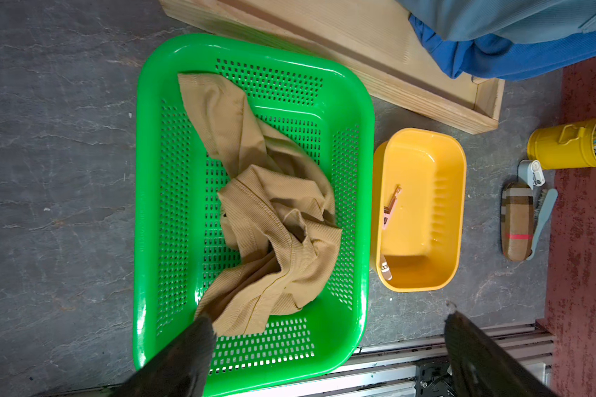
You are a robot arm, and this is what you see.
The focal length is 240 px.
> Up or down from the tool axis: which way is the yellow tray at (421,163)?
down
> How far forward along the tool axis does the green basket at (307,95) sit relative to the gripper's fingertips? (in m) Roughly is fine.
0.31 metres
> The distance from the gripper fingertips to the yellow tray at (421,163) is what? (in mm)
418 millimetres
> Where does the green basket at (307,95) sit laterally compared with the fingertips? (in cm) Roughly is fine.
left 3 centimetres
